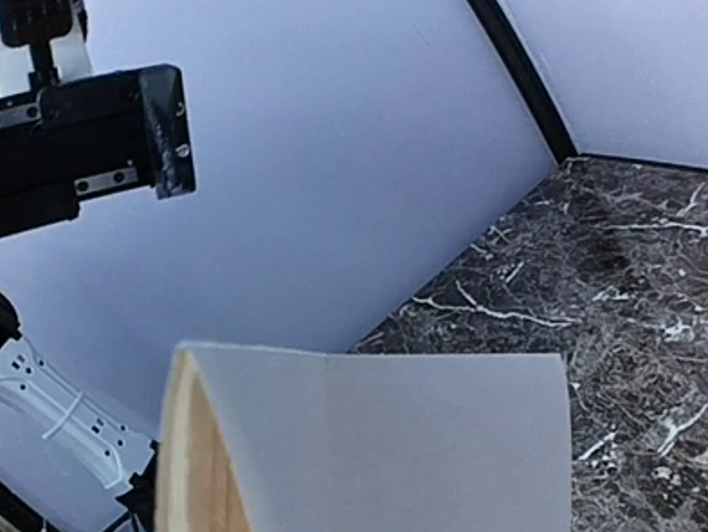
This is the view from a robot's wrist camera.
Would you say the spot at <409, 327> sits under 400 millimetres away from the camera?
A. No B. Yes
A
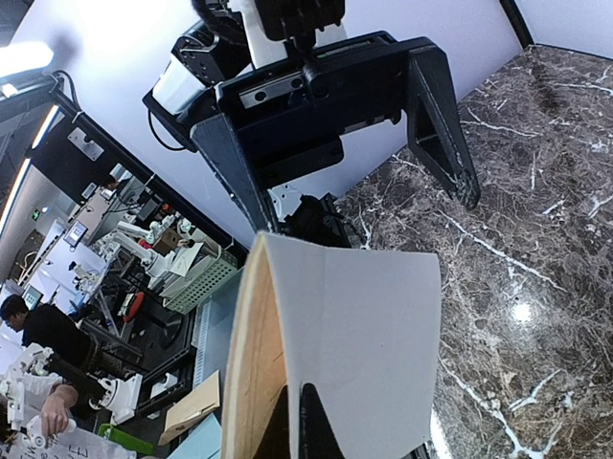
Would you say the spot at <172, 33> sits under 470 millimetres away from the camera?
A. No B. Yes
A
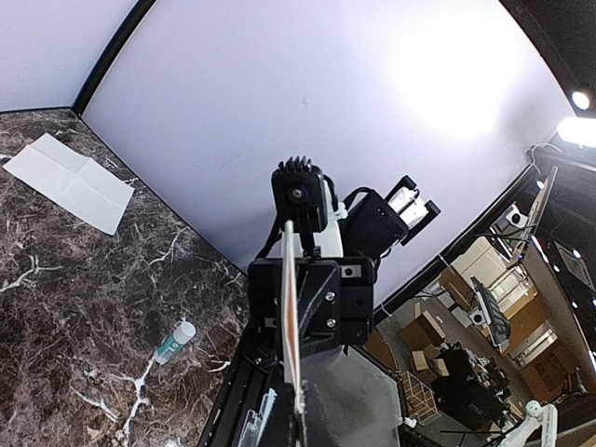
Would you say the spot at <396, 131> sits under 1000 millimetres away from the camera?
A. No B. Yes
B
